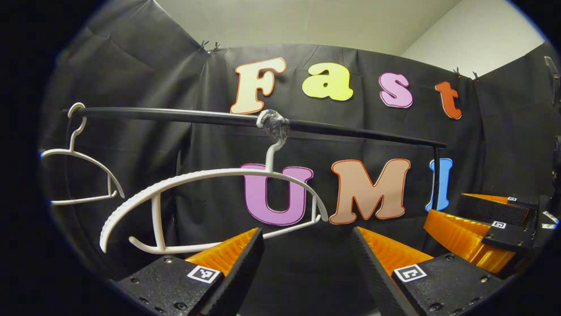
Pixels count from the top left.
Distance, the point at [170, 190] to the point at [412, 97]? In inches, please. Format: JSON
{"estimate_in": 44.1}

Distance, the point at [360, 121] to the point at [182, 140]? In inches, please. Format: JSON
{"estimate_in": 27.9}

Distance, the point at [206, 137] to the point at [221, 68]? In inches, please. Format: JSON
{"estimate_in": 15.5}

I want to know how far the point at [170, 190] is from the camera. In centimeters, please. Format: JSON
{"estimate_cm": 61.6}

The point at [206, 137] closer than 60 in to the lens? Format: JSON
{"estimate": true}

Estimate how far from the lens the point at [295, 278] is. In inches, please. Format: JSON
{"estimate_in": 23.6}

